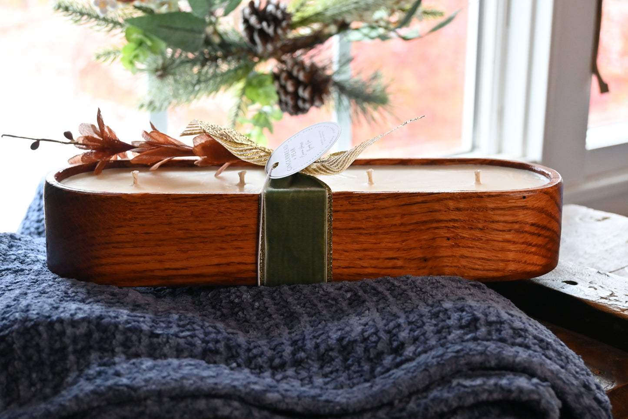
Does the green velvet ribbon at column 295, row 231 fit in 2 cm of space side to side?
nope

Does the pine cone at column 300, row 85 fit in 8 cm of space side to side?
yep

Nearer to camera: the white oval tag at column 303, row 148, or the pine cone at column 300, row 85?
It's the white oval tag.

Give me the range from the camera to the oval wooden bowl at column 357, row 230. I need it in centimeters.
Its depth is about 55.3 cm.

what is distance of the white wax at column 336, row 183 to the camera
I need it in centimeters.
Depth: 61.0 cm.

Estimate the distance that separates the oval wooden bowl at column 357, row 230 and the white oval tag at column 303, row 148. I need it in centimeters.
Roughly 6.6 cm in a straight line.

